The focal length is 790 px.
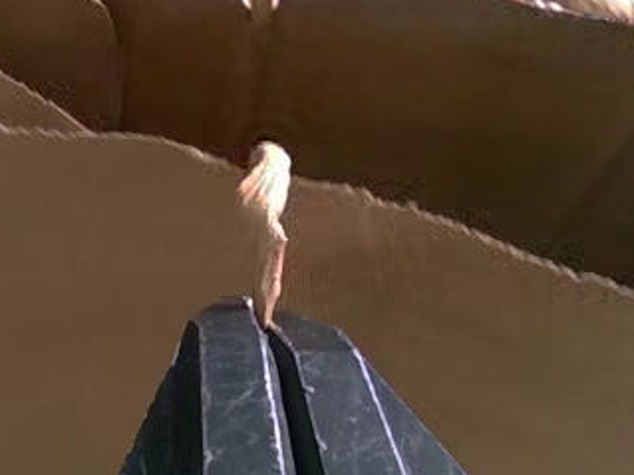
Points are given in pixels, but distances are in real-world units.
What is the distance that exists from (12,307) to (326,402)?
5.9cm

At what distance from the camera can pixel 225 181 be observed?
0.095 meters

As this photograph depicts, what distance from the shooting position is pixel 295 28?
163 mm

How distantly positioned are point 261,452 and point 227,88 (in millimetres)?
116

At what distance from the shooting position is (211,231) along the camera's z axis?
9.9cm

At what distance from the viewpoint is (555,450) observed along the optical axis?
0.399ft

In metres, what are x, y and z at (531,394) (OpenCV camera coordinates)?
(0.030, 0.022, 0.116)

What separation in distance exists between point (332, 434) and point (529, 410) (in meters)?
0.057

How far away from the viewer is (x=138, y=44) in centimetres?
15.0

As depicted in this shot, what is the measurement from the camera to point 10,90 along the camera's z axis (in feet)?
0.389

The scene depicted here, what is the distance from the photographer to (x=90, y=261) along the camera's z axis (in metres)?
0.105

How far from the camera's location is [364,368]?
80 millimetres

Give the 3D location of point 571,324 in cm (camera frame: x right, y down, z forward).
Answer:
(3.3, 1.2, 11.0)

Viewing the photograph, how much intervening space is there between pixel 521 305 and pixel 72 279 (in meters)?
0.061

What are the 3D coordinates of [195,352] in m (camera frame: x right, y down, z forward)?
(-0.012, 0.011, 0.076)

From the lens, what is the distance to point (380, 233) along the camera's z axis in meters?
0.106
